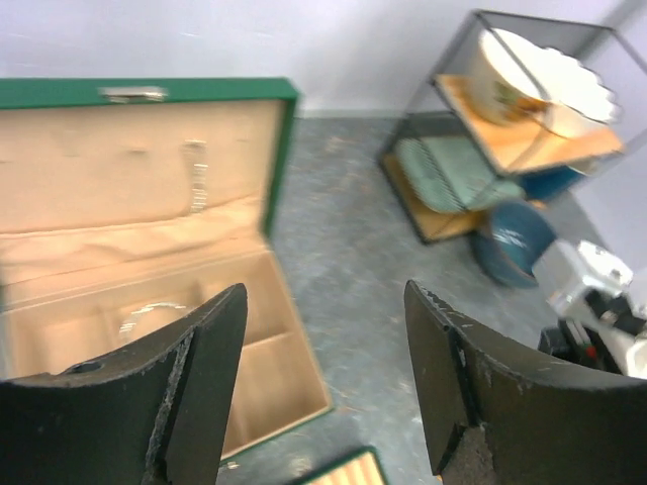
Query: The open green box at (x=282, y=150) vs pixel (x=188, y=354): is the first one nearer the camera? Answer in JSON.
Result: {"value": false}
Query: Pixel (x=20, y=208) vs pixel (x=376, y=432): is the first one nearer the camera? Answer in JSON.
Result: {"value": true}
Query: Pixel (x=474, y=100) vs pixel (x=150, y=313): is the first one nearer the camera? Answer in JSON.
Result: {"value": false}
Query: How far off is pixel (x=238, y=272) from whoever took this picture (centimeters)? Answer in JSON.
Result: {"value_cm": 42.1}
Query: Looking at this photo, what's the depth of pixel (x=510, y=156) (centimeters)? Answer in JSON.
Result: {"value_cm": 45.8}
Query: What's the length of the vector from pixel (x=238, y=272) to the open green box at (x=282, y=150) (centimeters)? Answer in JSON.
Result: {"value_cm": 15.0}
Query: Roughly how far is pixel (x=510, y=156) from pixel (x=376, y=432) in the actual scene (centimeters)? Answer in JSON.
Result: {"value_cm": 34.5}
